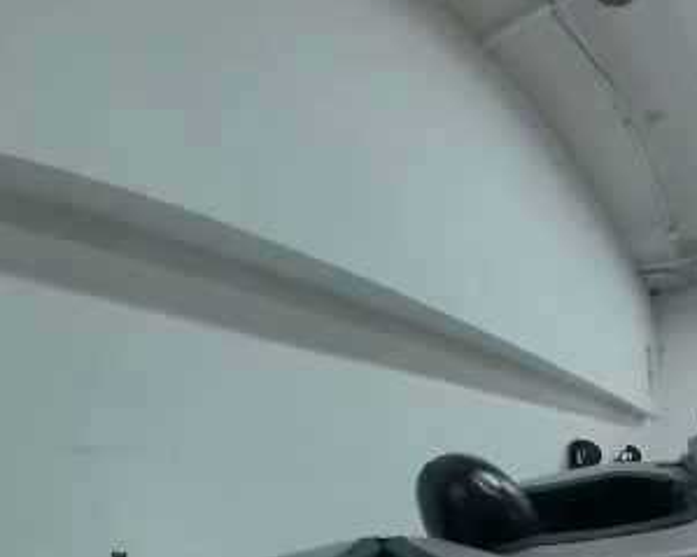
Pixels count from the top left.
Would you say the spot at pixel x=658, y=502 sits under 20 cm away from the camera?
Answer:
yes
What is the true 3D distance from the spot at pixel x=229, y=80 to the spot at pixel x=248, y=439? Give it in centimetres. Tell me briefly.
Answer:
About 81.2 cm apart.
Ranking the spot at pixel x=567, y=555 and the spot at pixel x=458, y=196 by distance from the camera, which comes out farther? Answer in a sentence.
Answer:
The spot at pixel x=458, y=196 is more distant.
